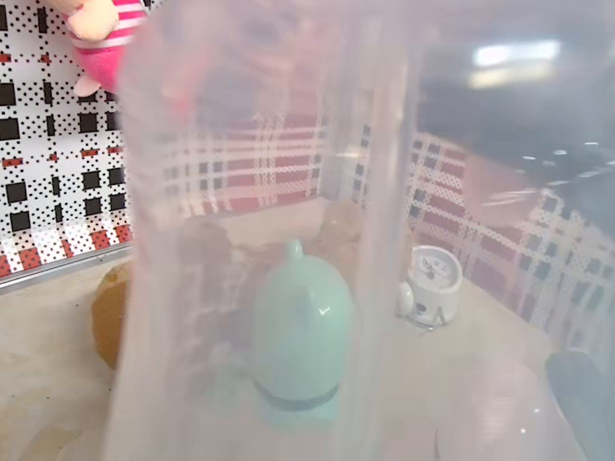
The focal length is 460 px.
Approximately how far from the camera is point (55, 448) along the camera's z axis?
36.6 cm

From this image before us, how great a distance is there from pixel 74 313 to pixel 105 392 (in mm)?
117

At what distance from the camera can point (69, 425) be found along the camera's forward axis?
384 mm

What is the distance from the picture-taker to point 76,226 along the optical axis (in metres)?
0.628

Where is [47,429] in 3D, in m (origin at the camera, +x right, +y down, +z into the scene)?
(-0.196, 0.145, 0.379)

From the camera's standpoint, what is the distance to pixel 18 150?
54.6 cm

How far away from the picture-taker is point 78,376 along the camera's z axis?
43.1 centimetres

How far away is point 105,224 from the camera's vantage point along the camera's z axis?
2.154 feet

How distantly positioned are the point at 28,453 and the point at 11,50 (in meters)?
0.359

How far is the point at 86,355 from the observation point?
0.452 metres

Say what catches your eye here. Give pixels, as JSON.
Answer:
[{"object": "pink domed cap", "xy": [493, 440]}]

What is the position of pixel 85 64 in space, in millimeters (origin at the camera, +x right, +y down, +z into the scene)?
(-200, -142, 466)

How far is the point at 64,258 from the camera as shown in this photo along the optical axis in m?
0.623
